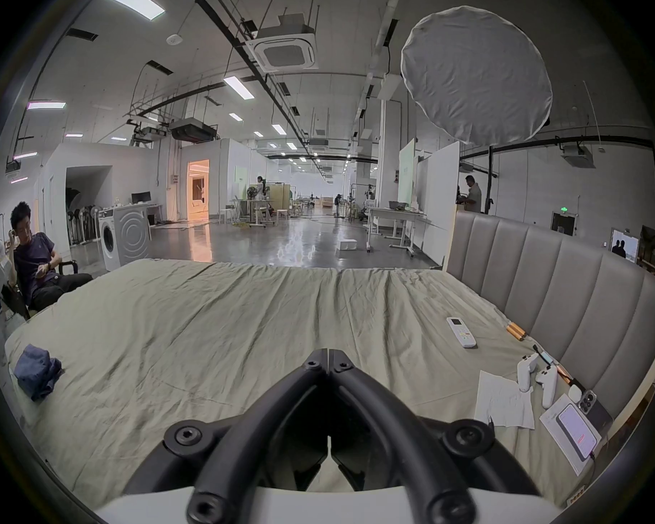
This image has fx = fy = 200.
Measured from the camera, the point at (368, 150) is 6.75 meters away.
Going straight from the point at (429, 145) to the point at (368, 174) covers 2.43 meters.
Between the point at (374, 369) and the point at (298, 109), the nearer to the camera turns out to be the point at (374, 369).
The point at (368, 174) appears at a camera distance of 6.90 meters.
